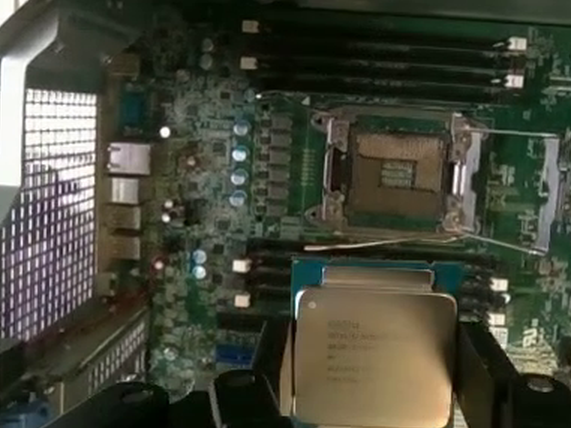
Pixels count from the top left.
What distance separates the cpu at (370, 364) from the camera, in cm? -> 14.8
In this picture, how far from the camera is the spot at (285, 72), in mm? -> 341
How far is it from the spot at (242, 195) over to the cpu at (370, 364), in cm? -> 21.5
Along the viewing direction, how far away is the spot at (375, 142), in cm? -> 34.4
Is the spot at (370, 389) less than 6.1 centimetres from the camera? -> Nope.
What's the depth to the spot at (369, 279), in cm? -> 15.3
